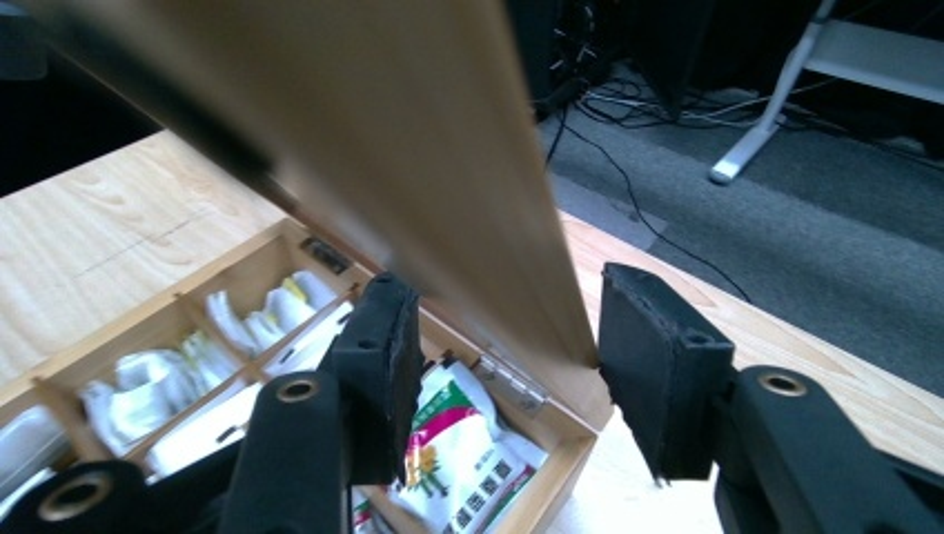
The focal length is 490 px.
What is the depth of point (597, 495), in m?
0.267
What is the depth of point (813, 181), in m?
1.549
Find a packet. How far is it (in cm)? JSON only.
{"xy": [473, 461], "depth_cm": 22.2}
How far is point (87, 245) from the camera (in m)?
0.396
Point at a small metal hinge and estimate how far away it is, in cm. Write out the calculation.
Pixel: (499, 377)
Edges: (476, 363), (542, 405)
Size in the image = sqrt((542 - 476)**2 + (405 - 363)**2) = 78 px
Actual size ~ 3.7 cm
Distance from the camera = focal length * actual size / size in the image = 490 * 3.7 / 78 = 23.2 cm
